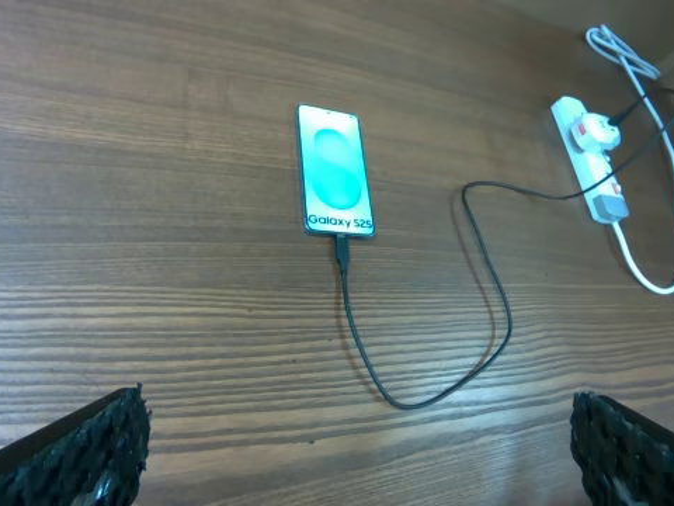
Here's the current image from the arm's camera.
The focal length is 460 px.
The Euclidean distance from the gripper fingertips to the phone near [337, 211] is 34.4 centimeters.
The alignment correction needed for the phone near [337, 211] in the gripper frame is 2.9 centimeters to the left and 8.1 centimeters down.
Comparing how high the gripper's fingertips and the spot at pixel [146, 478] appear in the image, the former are higher.
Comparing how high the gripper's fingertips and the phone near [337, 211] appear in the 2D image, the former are lower.
